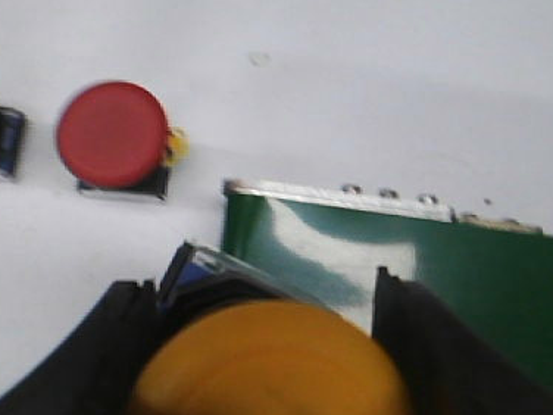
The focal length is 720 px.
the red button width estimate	37 millimetres
